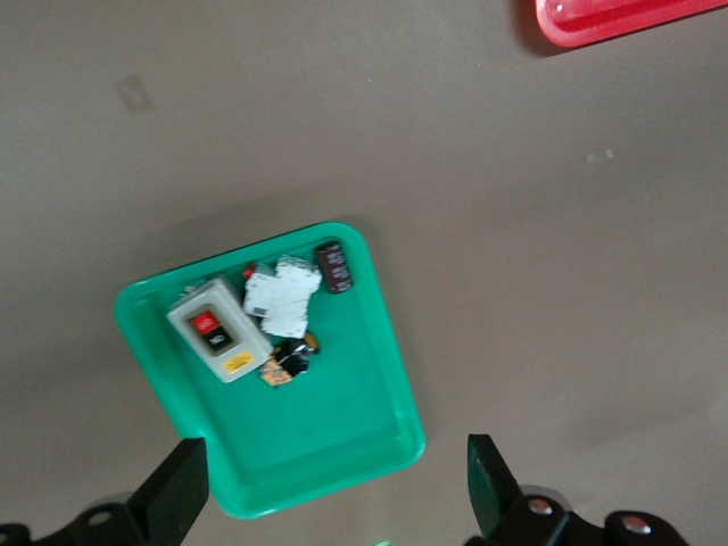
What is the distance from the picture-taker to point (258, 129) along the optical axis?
0.425 meters

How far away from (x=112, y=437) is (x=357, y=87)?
0.484 meters

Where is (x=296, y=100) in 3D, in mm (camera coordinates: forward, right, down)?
(421, -68, -170)

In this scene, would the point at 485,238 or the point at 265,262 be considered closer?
the point at 265,262

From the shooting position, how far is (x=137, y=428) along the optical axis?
1.701 ft

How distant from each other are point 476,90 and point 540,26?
0.262 feet

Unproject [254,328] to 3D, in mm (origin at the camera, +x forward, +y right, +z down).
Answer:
(459, -118, 52)

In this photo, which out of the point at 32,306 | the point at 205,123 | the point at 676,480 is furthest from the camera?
the point at 676,480

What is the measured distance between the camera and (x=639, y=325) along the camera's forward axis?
1.882 ft

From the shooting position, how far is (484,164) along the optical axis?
470 mm

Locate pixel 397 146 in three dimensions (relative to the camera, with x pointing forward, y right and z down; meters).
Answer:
(0.450, 0.031, -0.135)

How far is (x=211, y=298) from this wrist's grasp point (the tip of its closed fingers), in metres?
0.302

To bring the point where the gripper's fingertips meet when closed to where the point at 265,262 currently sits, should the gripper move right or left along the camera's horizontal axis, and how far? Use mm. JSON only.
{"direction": "left", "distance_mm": 97}

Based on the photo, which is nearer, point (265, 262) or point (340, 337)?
point (265, 262)

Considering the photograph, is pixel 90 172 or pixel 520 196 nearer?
pixel 90 172

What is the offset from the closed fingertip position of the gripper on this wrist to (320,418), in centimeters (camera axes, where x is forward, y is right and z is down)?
(38.5, -4.9, 11.3)

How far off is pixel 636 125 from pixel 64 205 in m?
0.599

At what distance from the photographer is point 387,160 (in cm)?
45.4

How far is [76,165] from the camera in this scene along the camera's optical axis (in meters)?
0.413

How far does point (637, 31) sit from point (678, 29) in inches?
1.72

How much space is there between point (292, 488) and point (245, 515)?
0.216 ft

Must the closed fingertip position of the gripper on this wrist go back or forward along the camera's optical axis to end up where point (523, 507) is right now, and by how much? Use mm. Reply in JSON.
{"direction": "back", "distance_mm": 60}

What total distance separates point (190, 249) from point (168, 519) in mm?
371

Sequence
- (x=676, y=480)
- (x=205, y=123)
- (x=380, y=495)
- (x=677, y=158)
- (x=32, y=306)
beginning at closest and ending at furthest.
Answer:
1. (x=205, y=123)
2. (x=32, y=306)
3. (x=677, y=158)
4. (x=380, y=495)
5. (x=676, y=480)

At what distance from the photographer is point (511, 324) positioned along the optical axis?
1.785 ft

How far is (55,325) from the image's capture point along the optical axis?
46.2cm

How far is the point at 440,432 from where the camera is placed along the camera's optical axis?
0.586 metres
